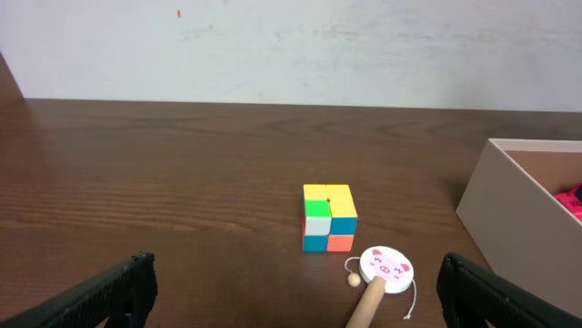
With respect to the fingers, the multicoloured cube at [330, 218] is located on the right.
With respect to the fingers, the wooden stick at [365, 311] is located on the right.
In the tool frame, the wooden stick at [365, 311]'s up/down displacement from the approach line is one hundred forty-two millimetres down.
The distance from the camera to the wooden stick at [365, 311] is two hundred forty-two millimetres.
